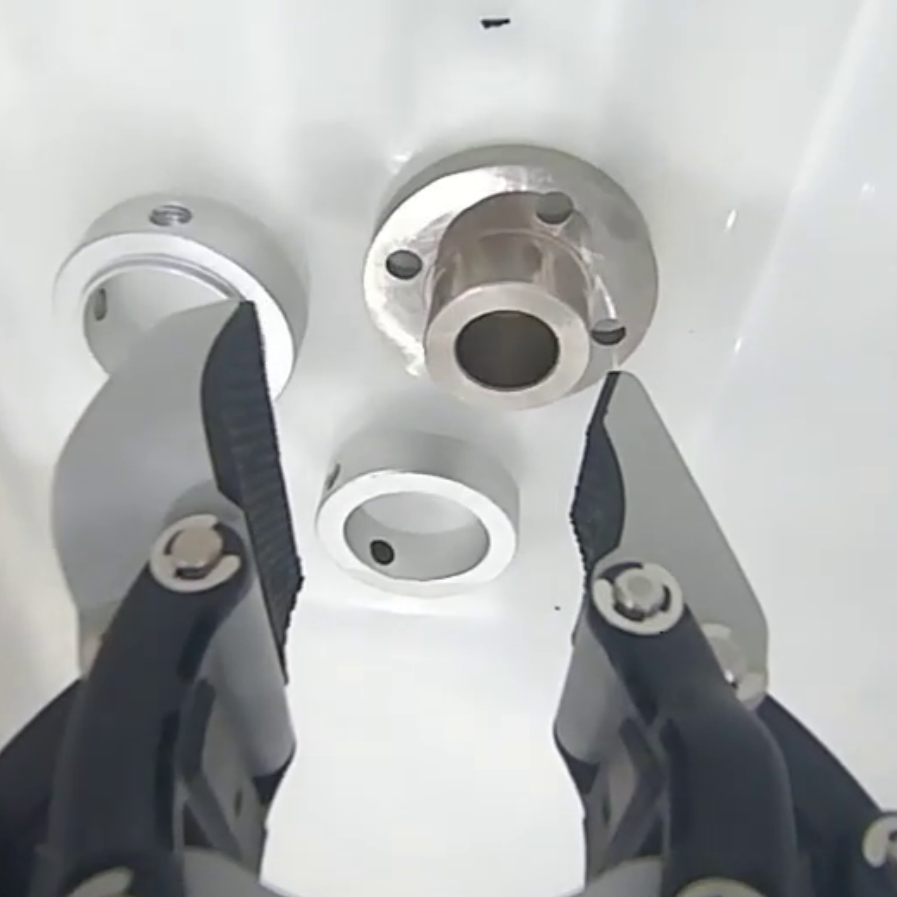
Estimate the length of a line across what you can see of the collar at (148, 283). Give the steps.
True size ~ 4.8 cm
Edge pixels: (58, 272), (306, 304)
Apparent size = sqrt((306 - 58)**2 + (304 - 272)**2) = 250 px
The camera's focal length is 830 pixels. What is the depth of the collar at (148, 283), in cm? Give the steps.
Depth = focal length * true size / apparent size = 830 * 4.8 / 250 = 15.9 cm
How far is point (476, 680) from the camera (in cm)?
27.3
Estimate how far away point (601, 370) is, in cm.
16.0
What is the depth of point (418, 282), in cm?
16.0
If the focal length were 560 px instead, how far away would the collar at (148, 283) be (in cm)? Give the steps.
Depth = focal length * true size / apparent size = 560 * 4.8 / 250 = 10.8 cm
